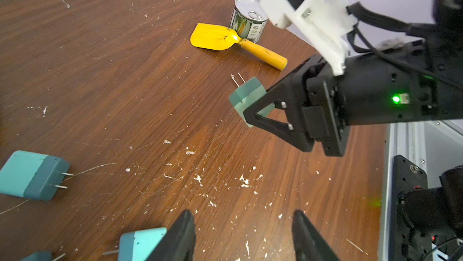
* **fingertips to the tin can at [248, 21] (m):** 0.341
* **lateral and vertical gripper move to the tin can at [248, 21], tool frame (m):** right by 0.017, then up by 0.055
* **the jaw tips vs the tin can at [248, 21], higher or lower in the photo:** lower
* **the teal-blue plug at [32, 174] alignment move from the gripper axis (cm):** left by 21.6, then down by 6.1
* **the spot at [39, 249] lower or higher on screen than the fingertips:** lower
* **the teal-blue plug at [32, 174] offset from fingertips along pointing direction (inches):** 3.3
